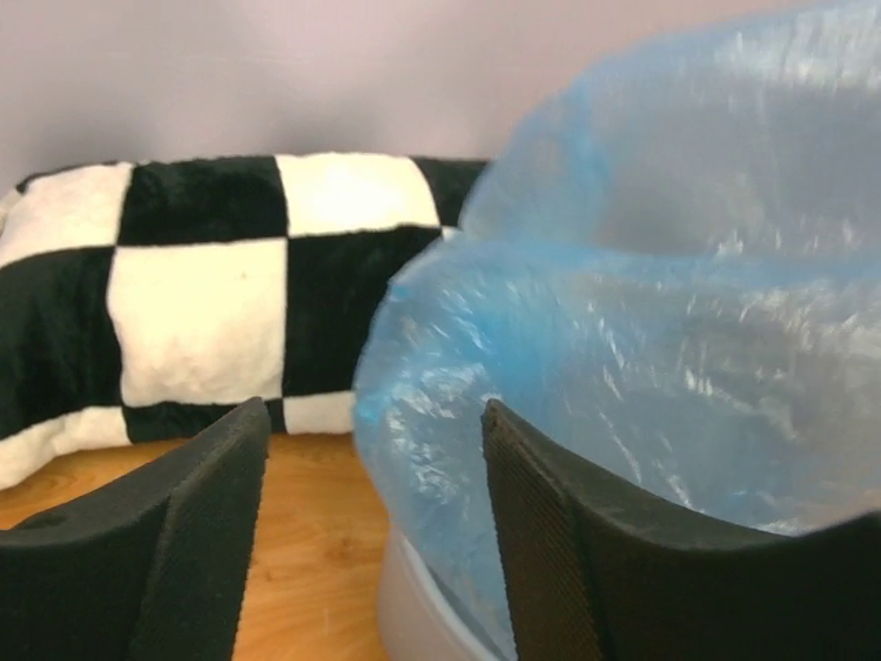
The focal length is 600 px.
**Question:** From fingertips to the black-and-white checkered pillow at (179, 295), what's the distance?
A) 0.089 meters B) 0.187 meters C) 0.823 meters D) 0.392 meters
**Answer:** D) 0.392 meters

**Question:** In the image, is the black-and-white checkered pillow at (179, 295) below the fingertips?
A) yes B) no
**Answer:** B) no

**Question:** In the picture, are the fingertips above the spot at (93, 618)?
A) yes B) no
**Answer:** A) yes

